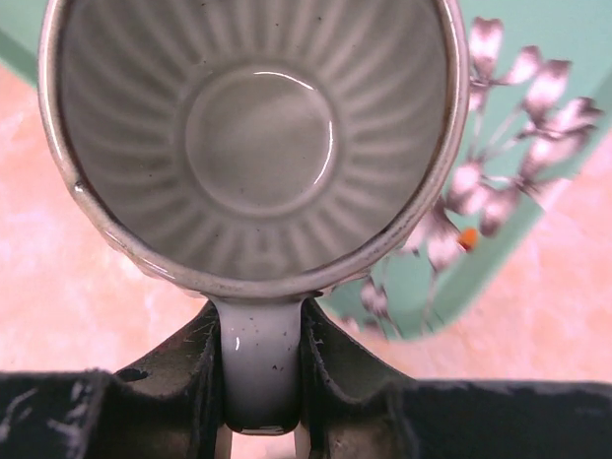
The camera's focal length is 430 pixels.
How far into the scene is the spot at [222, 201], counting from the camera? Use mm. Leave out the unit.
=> 141
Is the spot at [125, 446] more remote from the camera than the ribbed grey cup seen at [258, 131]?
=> Nope
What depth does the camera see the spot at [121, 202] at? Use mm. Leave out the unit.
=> 112
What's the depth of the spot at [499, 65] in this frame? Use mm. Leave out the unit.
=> 228
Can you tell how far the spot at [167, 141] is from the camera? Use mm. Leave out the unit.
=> 133
